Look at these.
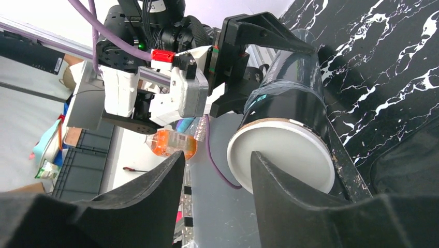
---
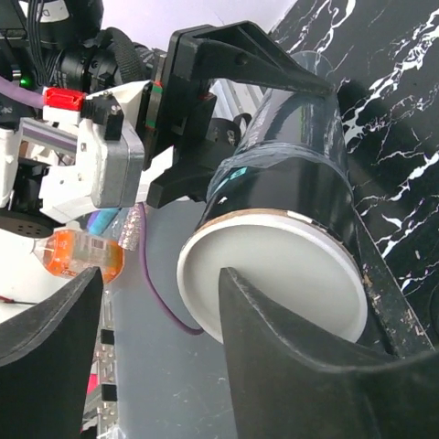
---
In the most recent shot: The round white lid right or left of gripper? Right
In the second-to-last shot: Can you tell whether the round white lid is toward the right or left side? Right
